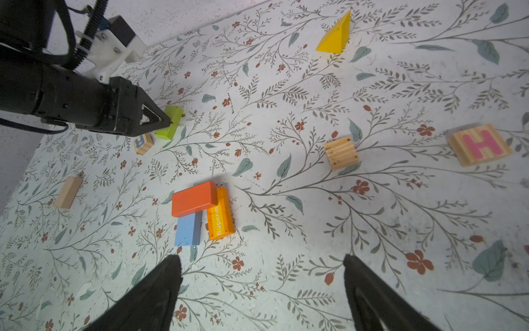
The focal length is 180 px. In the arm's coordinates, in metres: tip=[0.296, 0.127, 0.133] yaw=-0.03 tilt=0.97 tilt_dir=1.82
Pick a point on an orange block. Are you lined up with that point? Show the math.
Orange block: pixel (195, 199)
Going straight down, the gripper lands at: (303, 260)
Offset right in the picture: about -0.124 m
Offset up in the picture: about 0.065 m
Picture right, in the arm's axes = (cos(yaw), sin(yaw)) = (cos(-0.03), sin(-0.03)) = (1.000, -0.030)
Picture up, in the arm's axes = (-sin(yaw), cos(yaw)) = (0.030, 1.000)
Move = offset right * picture right + offset up * picture up = -0.124 * (1.000, -0.030) + 0.065 * (0.030, 1.000) = (-0.122, 0.069) m
Goal = tip + move = (0.296, 0.127) + (-0.122, 0.069) = (0.174, 0.196) m
Length of the move = sqrt((-0.122)^2 + 0.069^2) = 0.140 m
Lined up (within 0.02 m)? 0.140 >= 0.02, so no
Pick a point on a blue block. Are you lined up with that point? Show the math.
Blue block: pixel (190, 223)
Going straight down, the gripper lands at: (303, 260)
Offset right in the picture: about -0.141 m
Offset up in the picture: about 0.041 m
Picture right, in the arm's axes = (cos(yaw), sin(yaw)) = (cos(-0.03), sin(-0.03)) = (1.000, -0.030)
Picture up, in the arm's axes = (-sin(yaw), cos(yaw)) = (0.030, 1.000)
Move = offset right * picture right + offset up * picture up = -0.141 * (1.000, -0.030) + 0.041 * (0.030, 1.000) = (-0.140, 0.045) m
Goal = tip + move = (0.296, 0.127) + (-0.140, 0.045) = (0.156, 0.172) m
Length of the move = sqrt((-0.140)^2 + 0.045^2) = 0.147 m
Lined up (within 0.02 m)? 0.147 >= 0.02, so no
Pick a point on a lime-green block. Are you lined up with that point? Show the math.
Lime-green block: pixel (173, 111)
Going straight down, the gripper lands at: (303, 260)
Offset right in the picture: about -0.211 m
Offset up in the picture: about 0.231 m
Picture right, in the arm's axes = (cos(yaw), sin(yaw)) = (cos(-0.03), sin(-0.03)) = (1.000, -0.030)
Picture up, in the arm's axes = (-sin(yaw), cos(yaw)) = (0.030, 1.000)
Move = offset right * picture right + offset up * picture up = -0.211 * (1.000, -0.030) + 0.231 * (0.030, 1.000) = (-0.204, 0.237) m
Goal = tip + move = (0.296, 0.127) + (-0.204, 0.237) = (0.092, 0.364) m
Length of the move = sqrt((-0.204)^2 + 0.237^2) = 0.313 m
Lined up (within 0.02 m)? 0.313 >= 0.02, so no
